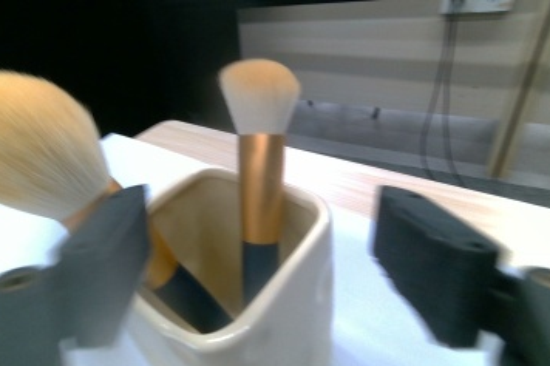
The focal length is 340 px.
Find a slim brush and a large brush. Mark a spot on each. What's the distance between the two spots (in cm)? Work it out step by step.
Slim brush: at (261, 186), depth ~ 13.7 cm
Large brush: at (22, 139), depth ~ 10.1 cm
Offset in the image plane ~ 7.7 cm
Depth offset = 13.7 - 10.1 = 3.6 cm
Total distance = sqrt(offset in the image plane**2 + depth offset**2) = sqrt(7.7**2 + 3.6**2) = 8.5 cm
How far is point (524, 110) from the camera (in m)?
1.063
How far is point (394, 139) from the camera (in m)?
1.550
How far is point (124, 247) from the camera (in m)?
0.075
